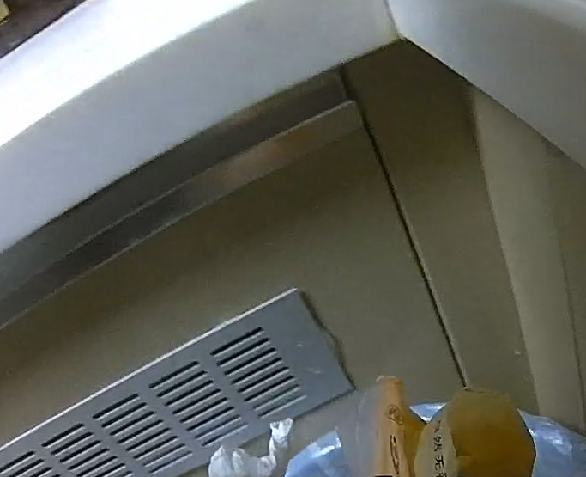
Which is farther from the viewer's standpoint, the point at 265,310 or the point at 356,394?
the point at 356,394

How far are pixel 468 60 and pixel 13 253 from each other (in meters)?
0.198

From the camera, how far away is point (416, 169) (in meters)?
0.292

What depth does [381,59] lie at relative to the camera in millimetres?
262

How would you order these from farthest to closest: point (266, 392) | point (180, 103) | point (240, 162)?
point (266, 392)
point (240, 162)
point (180, 103)

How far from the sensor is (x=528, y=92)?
0.473ft

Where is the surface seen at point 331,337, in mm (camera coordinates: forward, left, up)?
(329, -20, -51)

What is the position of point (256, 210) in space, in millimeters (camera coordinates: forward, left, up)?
(286, 16, 12)

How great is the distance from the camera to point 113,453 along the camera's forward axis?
338mm

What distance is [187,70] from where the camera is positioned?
22.6 cm

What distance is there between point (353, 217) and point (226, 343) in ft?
0.291

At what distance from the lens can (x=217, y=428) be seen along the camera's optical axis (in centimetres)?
34.5

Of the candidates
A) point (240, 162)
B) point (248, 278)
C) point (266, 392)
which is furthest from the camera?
point (266, 392)

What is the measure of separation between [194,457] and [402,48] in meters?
0.245

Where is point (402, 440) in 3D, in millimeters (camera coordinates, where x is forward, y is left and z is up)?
(139, -24, -45)

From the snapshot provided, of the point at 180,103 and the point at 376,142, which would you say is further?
the point at 376,142

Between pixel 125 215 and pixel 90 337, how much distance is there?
0.220 ft

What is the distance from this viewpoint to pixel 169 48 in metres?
0.222

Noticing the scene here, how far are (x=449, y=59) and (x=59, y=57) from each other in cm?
22.4

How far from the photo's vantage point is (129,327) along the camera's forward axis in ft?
0.988

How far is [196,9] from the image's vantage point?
0.247 metres

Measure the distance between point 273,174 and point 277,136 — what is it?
1.8 centimetres

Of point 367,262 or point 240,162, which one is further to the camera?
point 367,262
